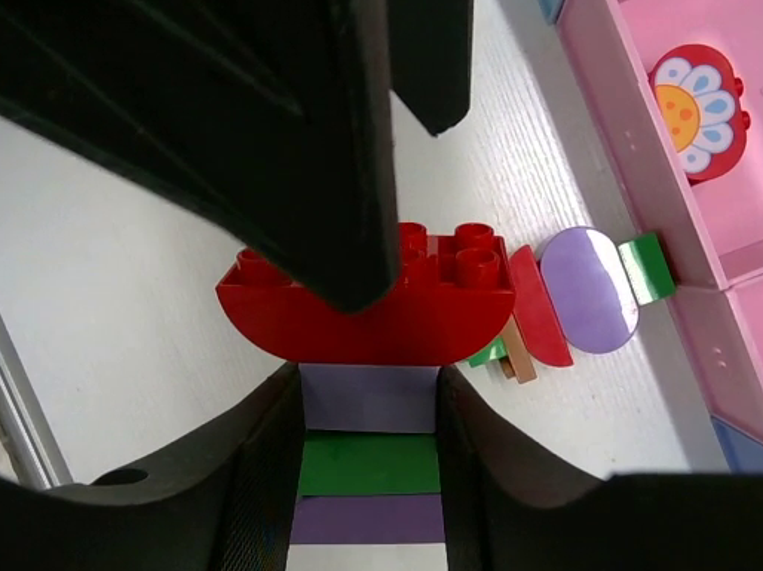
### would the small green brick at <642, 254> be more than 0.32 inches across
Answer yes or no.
yes

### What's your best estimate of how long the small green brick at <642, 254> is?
1.2 inches

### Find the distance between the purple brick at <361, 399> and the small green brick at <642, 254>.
7.7 inches

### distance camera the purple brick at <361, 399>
5.4 inches

